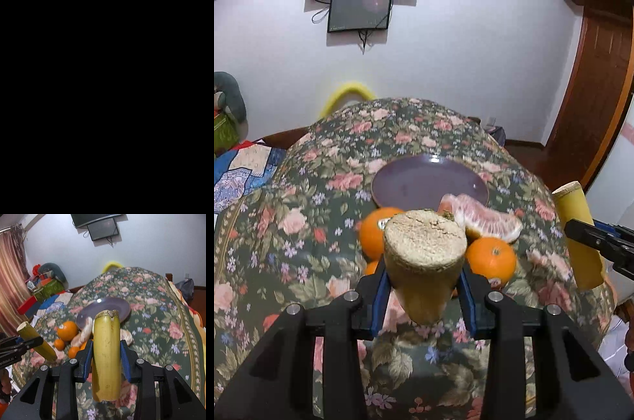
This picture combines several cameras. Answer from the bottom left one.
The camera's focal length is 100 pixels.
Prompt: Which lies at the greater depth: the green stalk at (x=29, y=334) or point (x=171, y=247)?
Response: Point (x=171, y=247)

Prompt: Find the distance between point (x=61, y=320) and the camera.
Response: 37.8 centimetres

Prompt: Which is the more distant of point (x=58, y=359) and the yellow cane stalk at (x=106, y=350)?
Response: Point (x=58, y=359)

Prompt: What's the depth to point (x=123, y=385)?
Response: 14.8 centimetres

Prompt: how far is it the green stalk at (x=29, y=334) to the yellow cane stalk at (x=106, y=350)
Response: 16.0 centimetres

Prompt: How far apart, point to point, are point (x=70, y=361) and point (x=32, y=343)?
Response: 12.2 centimetres

